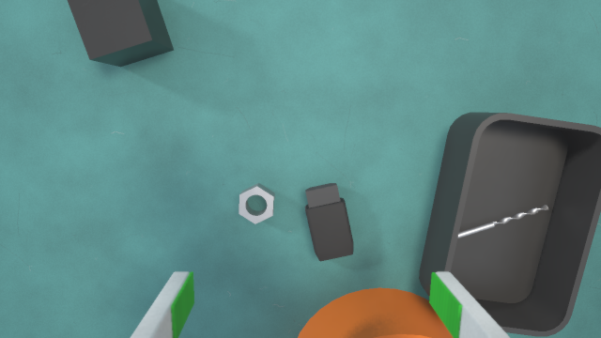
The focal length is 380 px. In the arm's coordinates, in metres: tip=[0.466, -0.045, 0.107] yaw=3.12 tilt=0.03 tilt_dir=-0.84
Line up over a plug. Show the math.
Plug: pixel (329, 222)
Going straight down, the gripper lands at: (308, 228)
Error right in the picture ≈ 0.012 m
Error up in the picture ≈ 0.007 m
Picture right, in the arm's axes = (cos(yaw), sin(yaw)) = (cos(3.12), sin(3.12)) = (-1.000, 0.022)
Picture up, in the arm's axes = (-sin(yaw), cos(yaw)) = (-0.022, -1.000)
Move = error right × picture right + error up × picture up = 0.012 × (-1.000, 0.022) + 0.007 × (-0.022, -1.000) = (-0.012, -0.007) m
Goal = tip + move = (0.466, -0.045) + (-0.012, -0.007) = (0.454, -0.052) m
Length of the move = √((-0.012)² + (-0.007)²) = 0.014 m
Lined up before the move (within 0.02 m)? 0.014 < 0.02, so yes
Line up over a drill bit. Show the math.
Drill bit: pixel (500, 221)
Going straight down, the gripper lands at: (308, 228)
Error right in the picture ≈ 0.113 m
Error up in the picture ≈ 0.006 m
Picture right, in the arm's axes = (cos(yaw), sin(yaw)) = (cos(3.12), sin(3.12)) = (-1.000, 0.022)
Picture up, in the arm's axes = (-sin(yaw), cos(yaw)) = (-0.022, -1.000)
Move = error right × picture right + error up × picture up = 0.113 × (-1.000, 0.022) + 0.006 × (-0.022, -1.000) = (-0.113, -0.004) m
Goal = tip + move = (0.466, -0.045) + (-0.113, -0.004) = (0.353, -0.049) m
Length of the move = √((-0.113)² + (-0.004)²) = 0.113 m
Lined up before the move (within 0.02 m)? 0.113 ≥ 0.02, so no
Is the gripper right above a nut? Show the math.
Nut: pixel (254, 213)
Going straight down, the gripper lands at: (308, 228)
Error right in the picture ≈ -0.031 m
Error up in the picture ≈ 0.010 m
Picture right, in the arm's axes = (cos(yaw), sin(yaw)) = (cos(3.12), sin(3.12)) = (-1.000, 0.022)
Picture up, in the arm's axes = (-sin(yaw), cos(yaw)) = (-0.022, -1.000)
Move = error right × picture right + error up × picture up = -0.031 × (-1.000, 0.022) + 0.010 × (-0.022, -1.000) = (0.031, -0.011) m
Goal = tip + move = (0.466, -0.045) + (0.031, -0.011) = (0.497, -0.056) m
Length of the move = √(0.031² + (-0.011)²) = 0.033 m
Lined up (within 0.02 m)? 0.033 ≥ 0.02, so no
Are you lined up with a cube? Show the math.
Cube: pixel (121, 30)
Going straight down, the gripper lands at: (308, 228)
Error right in the picture ≈ -0.089 m
Error up in the picture ≈ 0.106 m
Picture right, in the arm's axes = (cos(yaw), sin(yaw)) = (cos(3.12), sin(3.12)) = (-1.000, 0.022)
Picture up, in the arm's axes = (-sin(yaw), cos(yaw)) = (-0.022, -1.000)
Move = error right × picture right + error up × picture up = -0.089 × (-1.000, 0.022) + 0.106 × (-0.022, -1.000) = (0.087, -0.108) m
Goal = tip + move = (0.466, -0.045) + (0.087, -0.108) = (0.553, -0.153) m
Length of the move = √(0.087² + (-0.108)²) = 0.139 m
Lined up (within 0.02 m)? 0.139 ≥ 0.02, so no
